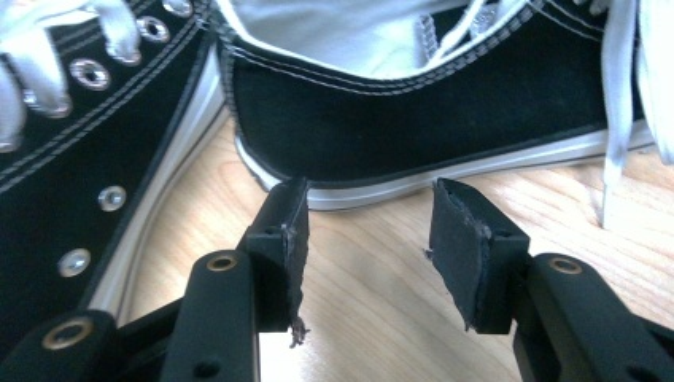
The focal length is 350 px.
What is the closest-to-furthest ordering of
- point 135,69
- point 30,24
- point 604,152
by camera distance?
1. point 30,24
2. point 135,69
3. point 604,152

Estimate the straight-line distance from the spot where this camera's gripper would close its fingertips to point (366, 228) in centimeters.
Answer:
3.8

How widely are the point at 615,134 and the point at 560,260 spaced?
0.089 metres

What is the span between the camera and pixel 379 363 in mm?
130

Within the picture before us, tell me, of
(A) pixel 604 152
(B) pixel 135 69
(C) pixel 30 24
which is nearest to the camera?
(C) pixel 30 24

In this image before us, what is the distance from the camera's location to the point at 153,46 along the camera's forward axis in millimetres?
124

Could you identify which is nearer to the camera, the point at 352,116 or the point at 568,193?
the point at 352,116

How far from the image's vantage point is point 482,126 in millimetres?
118

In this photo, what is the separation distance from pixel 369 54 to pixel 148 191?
10.6 cm

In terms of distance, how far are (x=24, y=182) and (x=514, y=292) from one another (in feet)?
0.408

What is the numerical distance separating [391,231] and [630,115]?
9.7cm

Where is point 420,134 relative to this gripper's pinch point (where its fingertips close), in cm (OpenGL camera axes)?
(1.9, 2.5, -0.1)

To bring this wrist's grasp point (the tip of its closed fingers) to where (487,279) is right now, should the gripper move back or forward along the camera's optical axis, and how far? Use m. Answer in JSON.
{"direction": "back", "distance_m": 0.038}

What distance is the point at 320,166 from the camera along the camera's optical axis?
0.376 feet

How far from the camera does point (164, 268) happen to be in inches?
5.67

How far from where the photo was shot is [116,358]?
2.20 inches

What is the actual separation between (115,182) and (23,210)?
2.6cm

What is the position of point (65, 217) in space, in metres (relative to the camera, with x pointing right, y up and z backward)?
(-0.079, -0.008, -0.101)

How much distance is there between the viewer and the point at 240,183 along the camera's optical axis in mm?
156

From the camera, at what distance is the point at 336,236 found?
0.148 metres

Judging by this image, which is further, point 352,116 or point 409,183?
point 409,183

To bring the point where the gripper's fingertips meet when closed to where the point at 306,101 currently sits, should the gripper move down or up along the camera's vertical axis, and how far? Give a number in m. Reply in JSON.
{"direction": "up", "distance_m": 0.031}

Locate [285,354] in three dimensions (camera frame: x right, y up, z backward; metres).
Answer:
(-0.020, -0.063, -0.132)

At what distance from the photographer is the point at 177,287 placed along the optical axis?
0.141 m

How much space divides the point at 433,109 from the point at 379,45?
56 mm

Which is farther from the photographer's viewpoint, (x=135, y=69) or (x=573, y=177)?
(x=573, y=177)

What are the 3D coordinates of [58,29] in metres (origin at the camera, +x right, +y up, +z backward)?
(-0.081, 0.047, -0.099)
